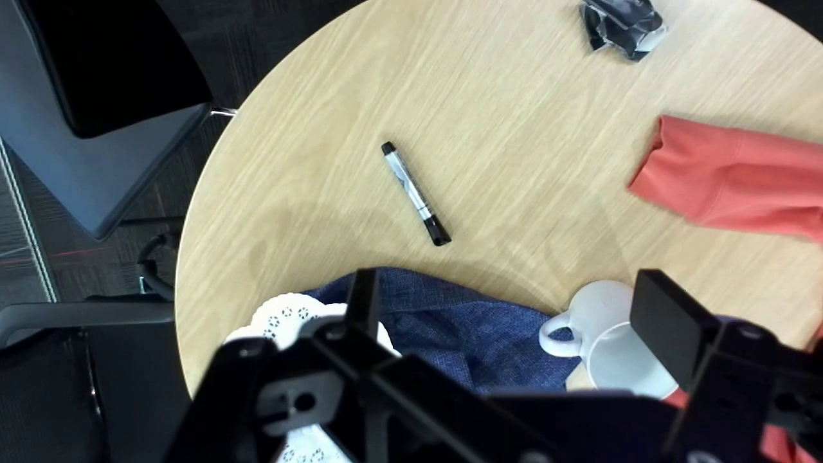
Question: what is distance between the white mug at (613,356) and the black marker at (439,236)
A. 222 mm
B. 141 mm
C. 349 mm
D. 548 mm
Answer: A. 222 mm

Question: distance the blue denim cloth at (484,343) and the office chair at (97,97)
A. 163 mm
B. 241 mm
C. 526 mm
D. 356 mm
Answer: C. 526 mm

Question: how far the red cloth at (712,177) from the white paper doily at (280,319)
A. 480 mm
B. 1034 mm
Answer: A. 480 mm

